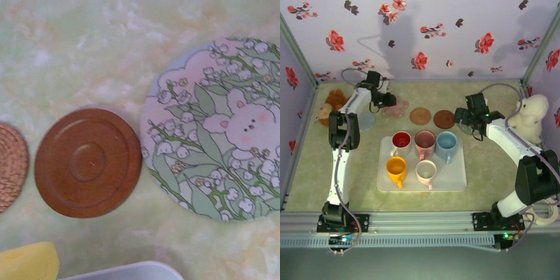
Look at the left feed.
How far do the fingertips need to slide left or right to match up with the rabbit coaster @ column 238, row 128? In m, please. Reply in plain English. Answer: Laterally, the rabbit coaster @ column 238, row 128 lies away from the gripper tips by 0.056m right.
How far in front of the tool tip does the rabbit coaster @ column 238, row 128 sit along the approach axis, ignoring sideways offset? In m, please. Reply in plain English. Answer: The approach-axis offset between the TCP and the rabbit coaster @ column 238, row 128 is 0.152m.
